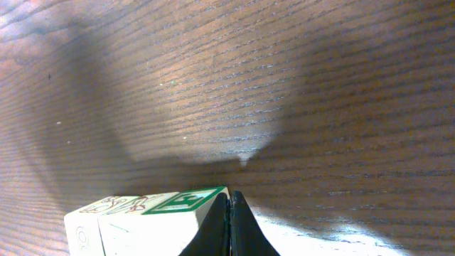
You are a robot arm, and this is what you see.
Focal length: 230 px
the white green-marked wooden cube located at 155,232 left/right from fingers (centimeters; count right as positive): -2.8
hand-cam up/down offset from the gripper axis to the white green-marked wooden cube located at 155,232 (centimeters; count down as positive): 0.6
